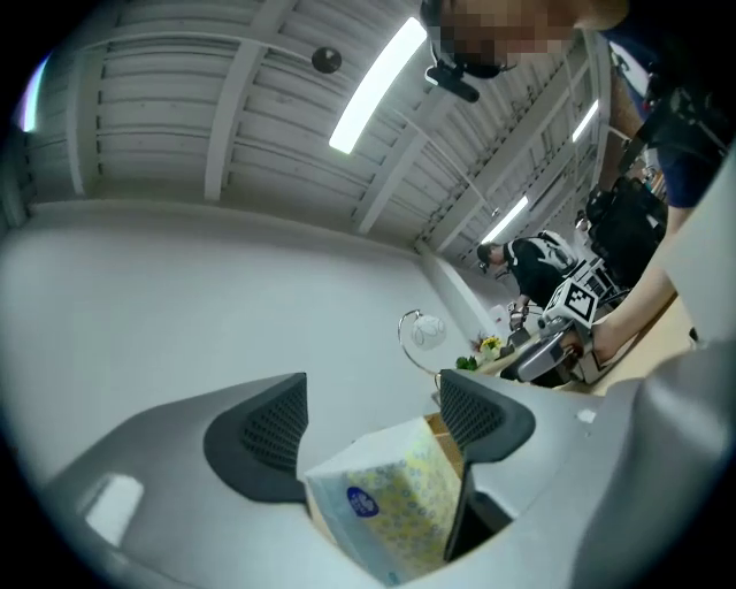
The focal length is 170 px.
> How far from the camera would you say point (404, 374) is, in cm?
Somewhere near 120.0 centimetres.
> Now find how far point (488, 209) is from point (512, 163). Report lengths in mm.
Close to 1262 millimetres.
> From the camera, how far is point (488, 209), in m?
That's 3.063 metres.
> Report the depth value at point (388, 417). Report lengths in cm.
The camera is 91.8 centimetres from point (388, 417).
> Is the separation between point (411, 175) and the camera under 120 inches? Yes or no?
yes
